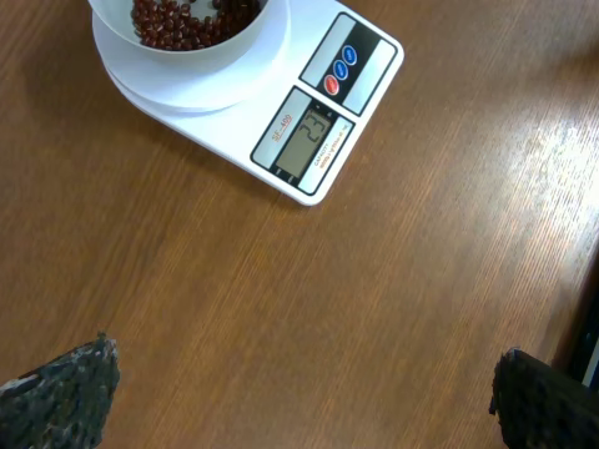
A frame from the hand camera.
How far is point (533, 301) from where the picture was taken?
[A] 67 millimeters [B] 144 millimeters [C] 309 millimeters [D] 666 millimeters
[C]
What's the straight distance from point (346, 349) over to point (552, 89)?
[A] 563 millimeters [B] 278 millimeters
[B]
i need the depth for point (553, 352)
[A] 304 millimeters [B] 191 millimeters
[A]
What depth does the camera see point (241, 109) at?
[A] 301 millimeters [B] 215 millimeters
[A]
